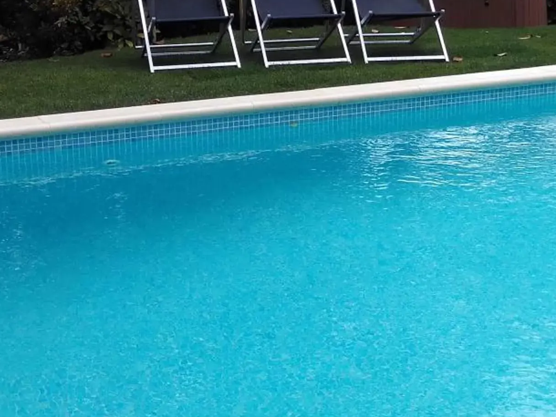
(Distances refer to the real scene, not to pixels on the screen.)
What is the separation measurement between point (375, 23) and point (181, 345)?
23.7 ft

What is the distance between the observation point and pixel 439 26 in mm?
8637

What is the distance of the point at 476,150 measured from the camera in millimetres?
6252

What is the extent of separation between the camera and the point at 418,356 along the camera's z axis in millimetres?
3526

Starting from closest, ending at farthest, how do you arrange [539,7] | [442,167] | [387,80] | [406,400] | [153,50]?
[406,400], [442,167], [387,80], [153,50], [539,7]

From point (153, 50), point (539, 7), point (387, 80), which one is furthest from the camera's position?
point (539, 7)

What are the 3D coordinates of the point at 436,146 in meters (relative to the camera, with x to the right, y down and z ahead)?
(0.96, -0.37, 6.38)

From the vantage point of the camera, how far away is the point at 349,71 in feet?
25.3

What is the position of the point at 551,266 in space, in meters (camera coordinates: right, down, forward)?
(1.12, 0.24, 4.32)

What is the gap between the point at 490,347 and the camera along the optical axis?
3575 mm

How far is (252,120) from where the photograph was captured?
21.6 feet

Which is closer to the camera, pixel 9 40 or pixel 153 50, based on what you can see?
pixel 153 50

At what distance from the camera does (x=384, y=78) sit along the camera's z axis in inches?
293

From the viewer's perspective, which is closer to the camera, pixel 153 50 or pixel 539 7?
pixel 153 50

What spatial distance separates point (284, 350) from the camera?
11.9 ft

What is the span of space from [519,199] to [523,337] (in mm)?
1687

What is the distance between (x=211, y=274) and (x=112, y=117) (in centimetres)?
215

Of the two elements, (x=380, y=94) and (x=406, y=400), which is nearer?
(x=406, y=400)

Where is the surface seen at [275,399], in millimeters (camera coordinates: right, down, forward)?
(-4, 573, 3275)

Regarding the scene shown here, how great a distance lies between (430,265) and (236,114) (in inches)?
96.8

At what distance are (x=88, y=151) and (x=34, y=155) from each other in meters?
0.30

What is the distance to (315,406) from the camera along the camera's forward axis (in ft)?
10.6

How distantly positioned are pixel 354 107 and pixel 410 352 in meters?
3.52
